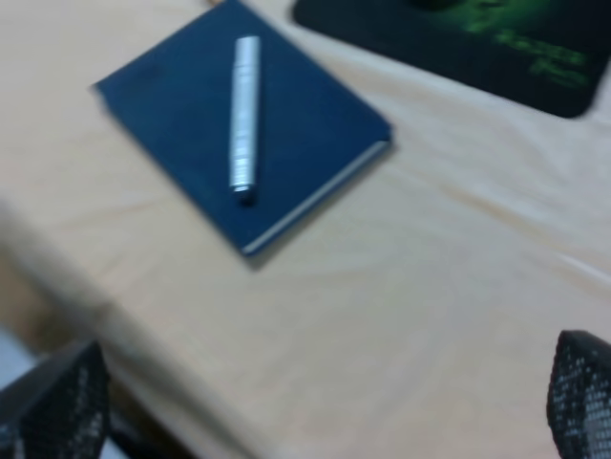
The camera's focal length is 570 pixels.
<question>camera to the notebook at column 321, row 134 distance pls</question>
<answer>44.2 cm.</answer>
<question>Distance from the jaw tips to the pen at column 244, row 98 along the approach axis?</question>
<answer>35.6 cm.</answer>
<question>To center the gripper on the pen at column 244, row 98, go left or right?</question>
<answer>Left.</answer>
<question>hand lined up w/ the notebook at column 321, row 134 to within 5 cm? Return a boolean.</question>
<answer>True</answer>
